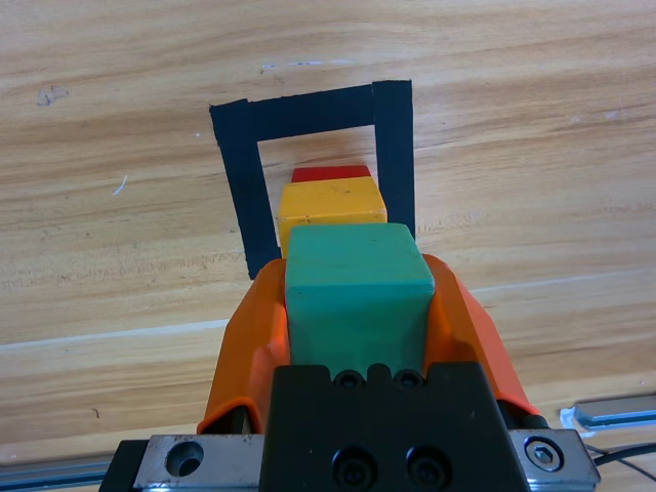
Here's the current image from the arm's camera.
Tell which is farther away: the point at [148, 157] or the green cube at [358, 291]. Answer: point at [148, 157]
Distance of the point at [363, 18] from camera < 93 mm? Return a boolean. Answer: false
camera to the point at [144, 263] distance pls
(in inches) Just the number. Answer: 9.5
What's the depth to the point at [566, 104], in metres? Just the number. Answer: 0.208
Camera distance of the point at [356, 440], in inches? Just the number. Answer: 2.6
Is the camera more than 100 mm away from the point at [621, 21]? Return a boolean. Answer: true
